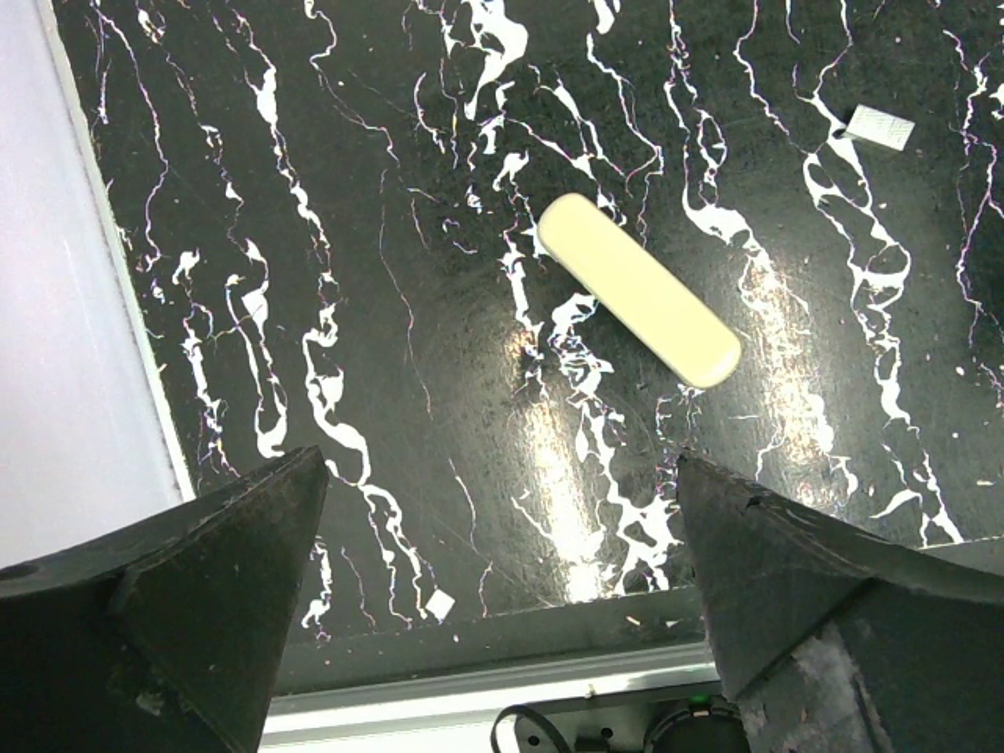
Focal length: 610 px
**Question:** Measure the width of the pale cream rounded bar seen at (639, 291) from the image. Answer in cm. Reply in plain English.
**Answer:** The pale cream rounded bar seen at (639, 291) is approximately 2.7 cm in width.

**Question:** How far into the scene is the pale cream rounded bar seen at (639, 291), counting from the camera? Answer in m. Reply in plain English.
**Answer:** The distance between the lens and the pale cream rounded bar seen at (639, 291) is 0.252 m.

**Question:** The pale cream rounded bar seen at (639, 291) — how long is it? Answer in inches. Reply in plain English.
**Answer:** Physically, the pale cream rounded bar seen at (639, 291) is about 4.1 in in length.

